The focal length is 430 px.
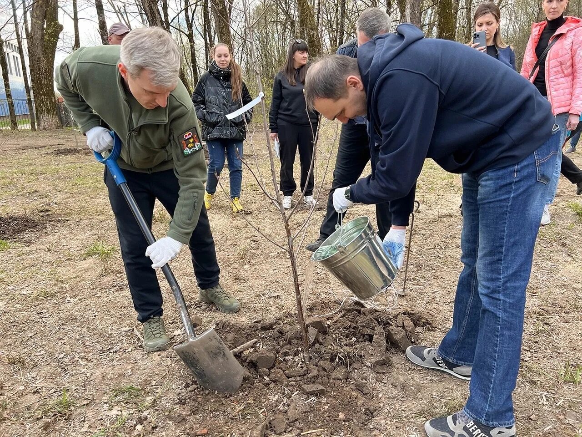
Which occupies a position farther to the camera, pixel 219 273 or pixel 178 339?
pixel 219 273

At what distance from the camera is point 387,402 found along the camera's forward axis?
2.04 metres

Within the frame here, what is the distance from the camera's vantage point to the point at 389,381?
2174mm

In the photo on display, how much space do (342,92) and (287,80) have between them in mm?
3439

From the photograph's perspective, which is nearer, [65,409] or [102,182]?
[65,409]

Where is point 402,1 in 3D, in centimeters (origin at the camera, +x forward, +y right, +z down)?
(1160, 301, -585)

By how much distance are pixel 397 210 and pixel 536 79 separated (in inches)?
109

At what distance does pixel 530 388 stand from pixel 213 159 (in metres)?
3.78

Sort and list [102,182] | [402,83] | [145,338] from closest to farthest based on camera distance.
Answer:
[402,83]
[145,338]
[102,182]

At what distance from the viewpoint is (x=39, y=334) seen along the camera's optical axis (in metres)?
2.74

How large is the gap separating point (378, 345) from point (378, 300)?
2.22 feet

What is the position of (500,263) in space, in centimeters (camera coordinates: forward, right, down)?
(160, 78, 17)

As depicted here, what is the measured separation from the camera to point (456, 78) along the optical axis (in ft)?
4.83

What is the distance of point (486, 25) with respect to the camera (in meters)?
3.57

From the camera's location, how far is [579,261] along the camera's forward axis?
11.3 ft

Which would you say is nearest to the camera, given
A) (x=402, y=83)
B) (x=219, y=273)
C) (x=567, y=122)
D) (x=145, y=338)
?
(x=402, y=83)

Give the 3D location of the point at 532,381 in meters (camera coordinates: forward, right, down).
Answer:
(2.15, 1.21, 0.82)

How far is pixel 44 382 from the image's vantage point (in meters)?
2.29

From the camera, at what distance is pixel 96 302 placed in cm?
311

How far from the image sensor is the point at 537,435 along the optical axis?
183 cm

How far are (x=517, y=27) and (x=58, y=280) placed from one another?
2238 centimetres

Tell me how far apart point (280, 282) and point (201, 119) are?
235 centimetres

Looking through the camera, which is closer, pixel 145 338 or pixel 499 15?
pixel 145 338
